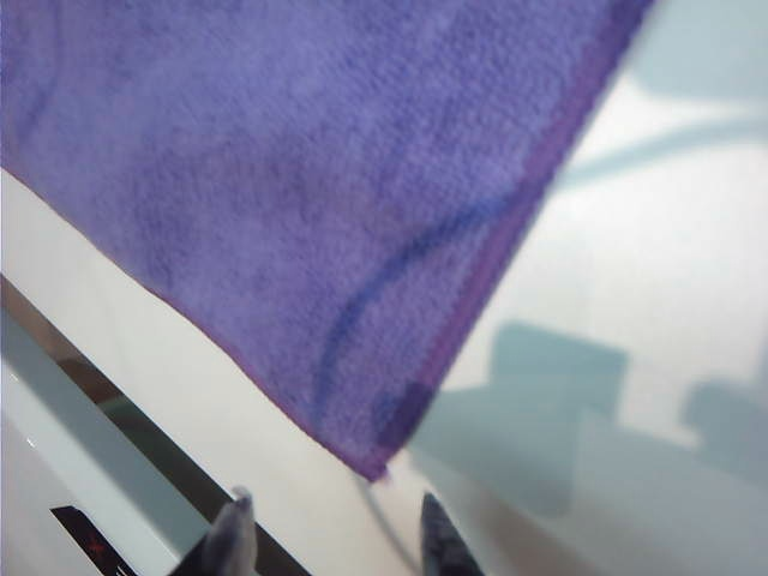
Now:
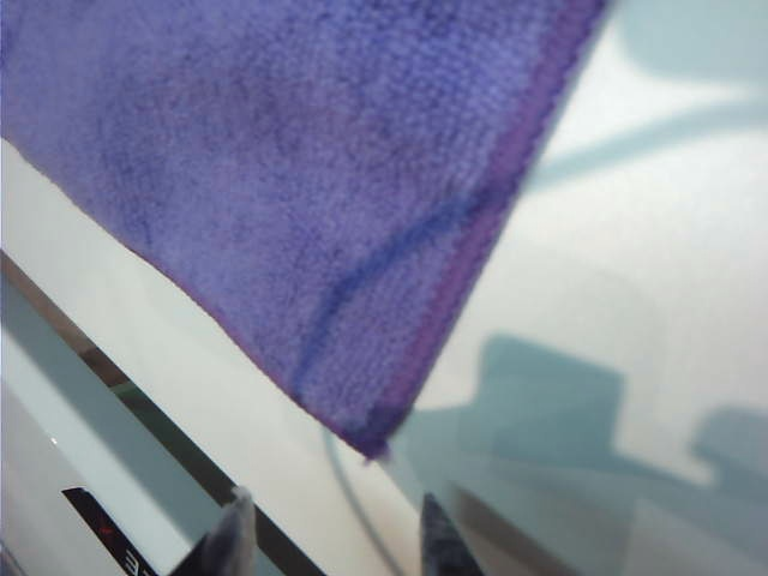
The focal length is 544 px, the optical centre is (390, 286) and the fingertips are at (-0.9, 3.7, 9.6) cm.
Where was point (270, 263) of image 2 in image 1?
[287, 311]
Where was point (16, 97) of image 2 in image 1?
[48, 153]
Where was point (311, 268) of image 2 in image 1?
[326, 317]
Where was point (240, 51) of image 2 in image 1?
[277, 144]
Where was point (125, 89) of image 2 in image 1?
[164, 160]
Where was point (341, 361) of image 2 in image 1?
[349, 397]
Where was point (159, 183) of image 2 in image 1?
[185, 236]
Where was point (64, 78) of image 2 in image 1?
[101, 143]
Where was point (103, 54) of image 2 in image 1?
[145, 129]
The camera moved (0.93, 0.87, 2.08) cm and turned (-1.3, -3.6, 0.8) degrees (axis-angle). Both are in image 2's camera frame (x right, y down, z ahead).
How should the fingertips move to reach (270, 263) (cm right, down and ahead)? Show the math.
Match in image 1: (287, 311)
Lens distortion: small
With the camera's turn undone = (287, 311) rotated by (1.3, 3.6, -0.8) degrees = (322, 300)
Disparity in x = 322 − 270 = 52 px
Pixels from centre = 322 − 390 = -68 px
Depth = (focal length × move right − pixels from centre × move ahead) / disparity = (544 × 0.93 − (-68) × 2.08) / 52 = (505.92 − (-141.44)) / 52 = 647.36 / 52 = 12.4 cm
Right of the camera = (x − centre x) × depth / focal length = (270 − 390) × 12.4 / 544 = -2.7 cm
Down from the camera = (y − centre y) × depth / focal length = (263 − 286) × 12.4 / 544 = -0.5 cm
From the fingertips = (right, down, depth) − fingertips = (-2.7, -0.5, 12.4) − (-0.9, 3.7, 9.6) = (-1.8, -4.2, 2.8) cm
Is that point where the fingertips would close? no
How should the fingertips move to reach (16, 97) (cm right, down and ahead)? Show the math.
Match in image 1: (48, 153)
Lens distortion: small
With the camera's turn undone = (48, 153) rotated by (1.3, 3.6, -0.8) degrees = (90, 149)
Disparity in x = 90 − 16 = 74 px
Pixels from centre = 90 − 390 = -300 px
Depth = (focal length × move right − pixels from centre × move ahead) / disparity = (544 × 0.93 − (-300) × 2.08) / 74 = (505.92 − (-624)) / 74 = 1129.92 / 74 = 15.3 cm
Right of the camera = (x − centre x) × depth / focal length = (16 − 390) × 15.3 / 544 = -10.5 cm
Down from the camera = (y − centre y) × depth / focal length = (97 − 286) × 15.3 / 544 = -5.3 cm
From the fingertips = (right, down, depth) − fingertips = (-10.5, -5.3, 15.3) − (-0.9, 3.7, 9.6) = (-9.6, -9.0, 5.7) cm
Is that point where the fingertips would close? no
